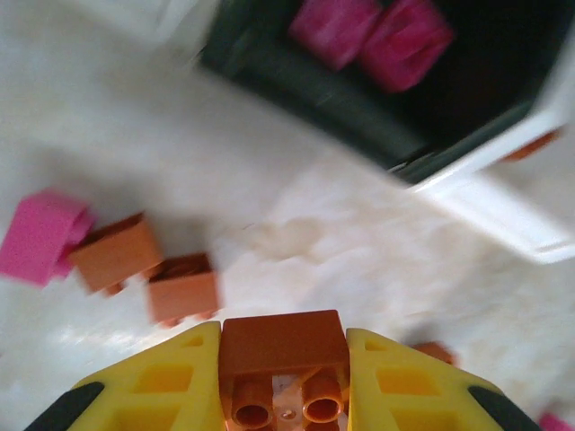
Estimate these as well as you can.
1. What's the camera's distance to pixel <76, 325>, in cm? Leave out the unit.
17.5
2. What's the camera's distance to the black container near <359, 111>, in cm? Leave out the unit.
15.2
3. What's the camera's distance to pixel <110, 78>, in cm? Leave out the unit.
15.8
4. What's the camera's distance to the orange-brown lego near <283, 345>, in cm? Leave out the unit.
8.1
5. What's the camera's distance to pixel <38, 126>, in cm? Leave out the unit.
15.3
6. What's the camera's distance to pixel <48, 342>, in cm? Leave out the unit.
17.2
